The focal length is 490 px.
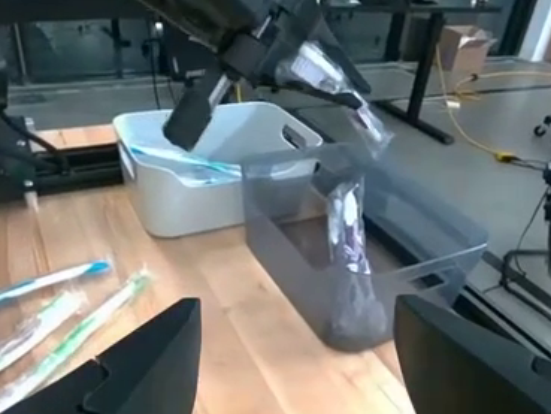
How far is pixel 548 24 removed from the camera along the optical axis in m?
4.775

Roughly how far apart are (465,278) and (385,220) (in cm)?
12.9

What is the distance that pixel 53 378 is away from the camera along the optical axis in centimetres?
31.5

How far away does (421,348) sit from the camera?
91mm

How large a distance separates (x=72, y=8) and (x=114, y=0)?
79mm

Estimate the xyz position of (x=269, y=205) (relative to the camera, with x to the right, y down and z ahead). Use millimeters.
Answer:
(-7, -1, 495)

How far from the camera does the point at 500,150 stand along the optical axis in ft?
10.112

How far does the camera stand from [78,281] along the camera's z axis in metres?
0.401

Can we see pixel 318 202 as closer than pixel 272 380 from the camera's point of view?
No

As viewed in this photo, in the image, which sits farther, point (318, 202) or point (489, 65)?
point (489, 65)

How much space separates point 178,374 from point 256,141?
1.765ft

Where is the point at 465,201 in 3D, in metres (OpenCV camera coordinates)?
(0.950, -0.028, 2.456)

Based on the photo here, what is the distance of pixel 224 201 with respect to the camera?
0.470m

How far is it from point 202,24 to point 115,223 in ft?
0.853

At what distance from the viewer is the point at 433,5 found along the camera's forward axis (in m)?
2.710

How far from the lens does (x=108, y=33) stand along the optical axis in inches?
138.68

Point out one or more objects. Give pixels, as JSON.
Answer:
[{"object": "clear bin", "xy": [371, 253]}]

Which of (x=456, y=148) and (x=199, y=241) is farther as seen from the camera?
(x=456, y=148)
